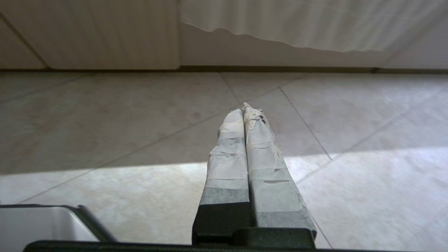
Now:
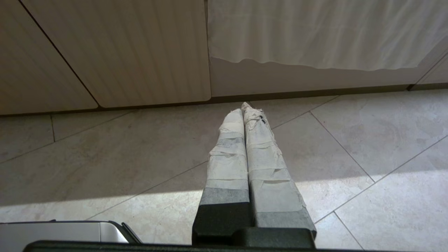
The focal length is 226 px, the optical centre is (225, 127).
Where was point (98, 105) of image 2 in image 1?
[46, 66]
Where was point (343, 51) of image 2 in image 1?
[320, 30]
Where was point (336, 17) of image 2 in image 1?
out of view
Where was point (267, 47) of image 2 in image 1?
[243, 17]
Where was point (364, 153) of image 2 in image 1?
[326, 132]
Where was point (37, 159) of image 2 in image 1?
out of view
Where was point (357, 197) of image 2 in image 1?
[314, 174]
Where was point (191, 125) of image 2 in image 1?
[157, 94]
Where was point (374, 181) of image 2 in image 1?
[331, 159]
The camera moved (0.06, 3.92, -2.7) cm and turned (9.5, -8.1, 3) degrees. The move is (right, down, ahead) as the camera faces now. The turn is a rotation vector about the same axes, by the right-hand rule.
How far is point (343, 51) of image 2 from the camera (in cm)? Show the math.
In image 1: (320, 30)
Lens distortion: small
Corrected for the turn = (320, 30) rotated by (-9.5, 8.1, -3) degrees = (349, 61)
Parallax in y = 61 − 51 = 10 px
Pixels from centre = 61 − 127 = -66 px
Depth = (focal length × move down − pixels from centre × move ahead) / parallax = (226 × 3.92 − (-66) × (-2.7)) / 10 = (885.92 − 178.2) / 10 = 707.72 / 10 = 70.8 cm
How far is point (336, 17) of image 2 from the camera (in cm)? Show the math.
In image 1: out of view, so can't triangulate
Depth by eye ≈ 62.5 cm
